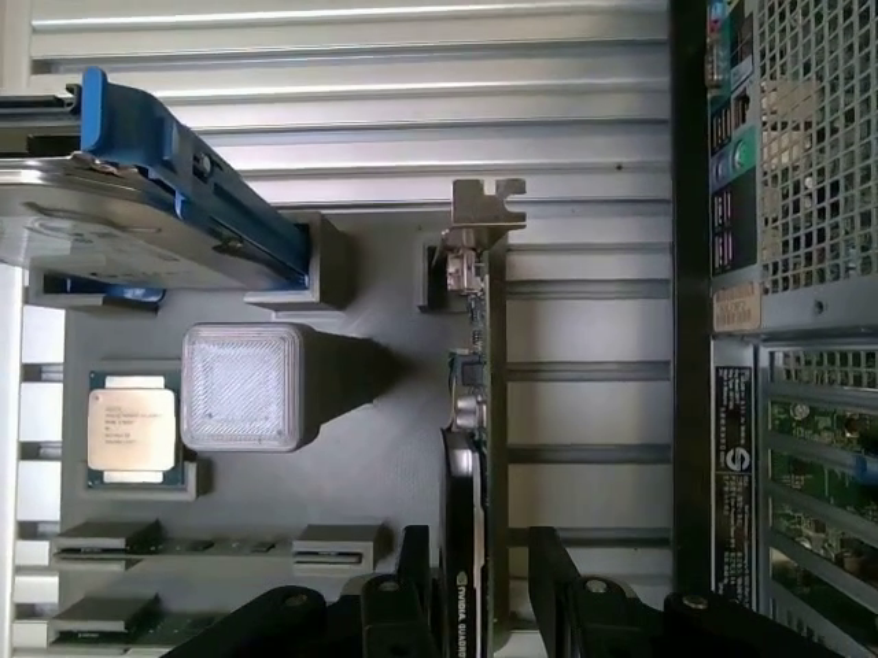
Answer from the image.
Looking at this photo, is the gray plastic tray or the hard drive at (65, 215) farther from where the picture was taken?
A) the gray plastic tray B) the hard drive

A) the gray plastic tray

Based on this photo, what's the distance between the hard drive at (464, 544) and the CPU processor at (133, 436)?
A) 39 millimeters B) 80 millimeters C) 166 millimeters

C) 166 millimeters

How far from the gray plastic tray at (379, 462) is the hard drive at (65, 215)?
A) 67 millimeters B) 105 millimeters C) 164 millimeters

C) 164 millimeters

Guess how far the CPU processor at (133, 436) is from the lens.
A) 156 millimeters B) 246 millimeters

B) 246 millimeters

